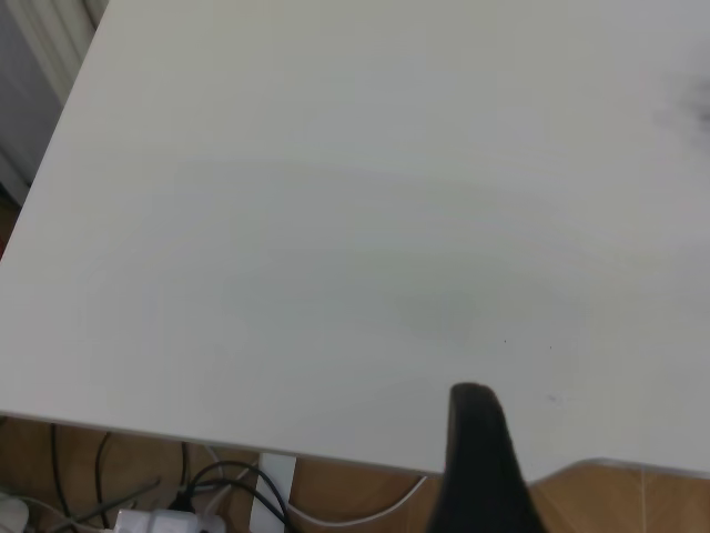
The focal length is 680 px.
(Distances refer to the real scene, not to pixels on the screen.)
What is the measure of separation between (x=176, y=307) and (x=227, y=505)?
45.01 inches

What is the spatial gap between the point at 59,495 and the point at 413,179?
139.4cm

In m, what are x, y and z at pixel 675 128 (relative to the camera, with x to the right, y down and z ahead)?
(0.260, -0.122, 0.570)

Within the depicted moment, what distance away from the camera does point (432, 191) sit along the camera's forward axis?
21.67 inches

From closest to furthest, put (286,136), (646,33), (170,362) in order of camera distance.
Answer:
1. (170,362)
2. (286,136)
3. (646,33)

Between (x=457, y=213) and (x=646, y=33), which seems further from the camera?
(x=646, y=33)

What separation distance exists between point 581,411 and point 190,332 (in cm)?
28.3

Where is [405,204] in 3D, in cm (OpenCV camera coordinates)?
(3.5, -5.6, 54.5)

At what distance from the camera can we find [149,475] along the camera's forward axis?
5.244 ft

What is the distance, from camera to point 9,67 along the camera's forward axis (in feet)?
3.036

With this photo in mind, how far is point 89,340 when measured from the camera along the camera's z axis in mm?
501

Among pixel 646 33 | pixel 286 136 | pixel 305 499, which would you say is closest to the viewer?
pixel 286 136

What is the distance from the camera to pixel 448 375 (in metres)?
0.480

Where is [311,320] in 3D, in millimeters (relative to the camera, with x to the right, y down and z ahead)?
(-38, 34, 503)

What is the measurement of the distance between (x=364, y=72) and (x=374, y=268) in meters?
0.196

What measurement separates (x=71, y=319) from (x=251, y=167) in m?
0.183

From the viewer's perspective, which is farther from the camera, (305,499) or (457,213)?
(305,499)

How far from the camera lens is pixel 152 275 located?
0.523m

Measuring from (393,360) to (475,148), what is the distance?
19.9 cm

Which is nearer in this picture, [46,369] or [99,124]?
[46,369]

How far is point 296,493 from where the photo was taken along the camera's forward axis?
1526 millimetres

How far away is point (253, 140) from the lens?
577mm

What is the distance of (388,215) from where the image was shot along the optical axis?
1.776 feet
